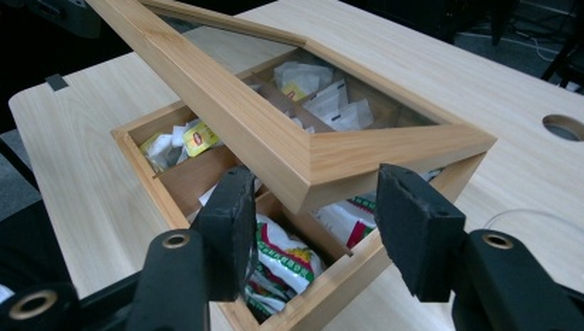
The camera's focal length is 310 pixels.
Could you tell me how far apart the lid at x=273, y=138 and point x=68, y=235 really are in mm? -> Roughly 290 mm
Tell me the distance between the camera and the lid at x=273, y=138. Answer in mm. -> Roughly 97 mm
Give me the range from the camera to point x=64, y=191. Answer in mm. -> Roughly 323 mm
please estimate depth for point x=273, y=134
Answer in mm. -> Roughly 100 mm
From the camera, how far is point x=68, y=235 in mm? -> Roughly 288 mm
Using depth, how far is point x=310, y=80 from point x=273, y=134 in mm? -> Roughly 233 mm
Give me the range from the camera to point x=310, y=80. Answer in mm. -> Roughly 318 mm
